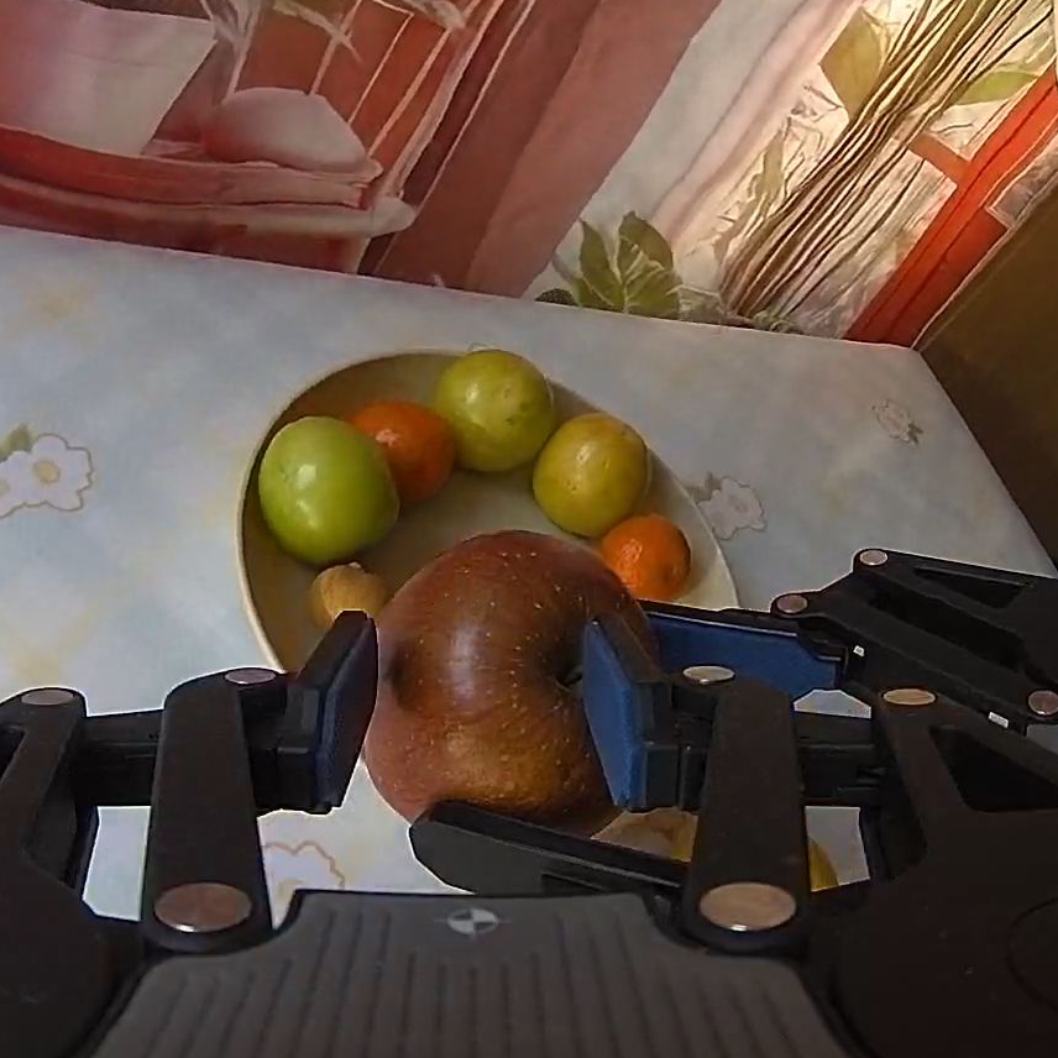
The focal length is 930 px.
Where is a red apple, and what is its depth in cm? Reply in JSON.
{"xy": [476, 721], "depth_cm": 15.1}
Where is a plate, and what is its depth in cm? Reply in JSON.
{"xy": [482, 503], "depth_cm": 35.8}
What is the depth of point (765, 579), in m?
0.406
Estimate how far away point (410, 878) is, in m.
0.256
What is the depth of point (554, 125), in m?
0.516
